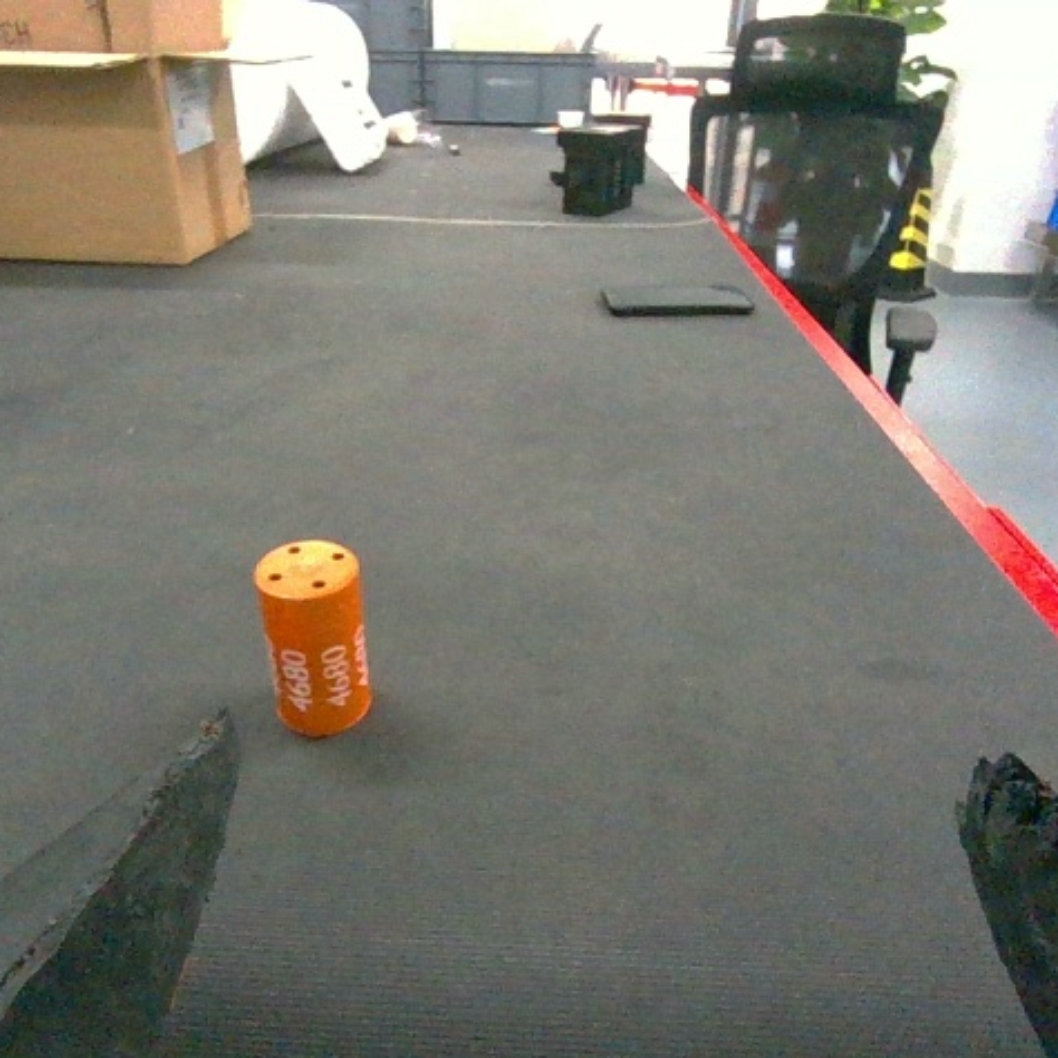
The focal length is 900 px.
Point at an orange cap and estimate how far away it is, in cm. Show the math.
Pixel: (311, 637)
Endpoints: (304, 540), (321, 738)
Size in the image = √((321 − 304)² + (738 − 540)²) = 199 px
True size ≈ 9.2 cm
Distance from the camera = focal length × true size / size in the image = 900 × 9.2 / 199 = 41.6 cm
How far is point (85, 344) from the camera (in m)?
0.907
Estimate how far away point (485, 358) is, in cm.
89.3
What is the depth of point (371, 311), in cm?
102.4
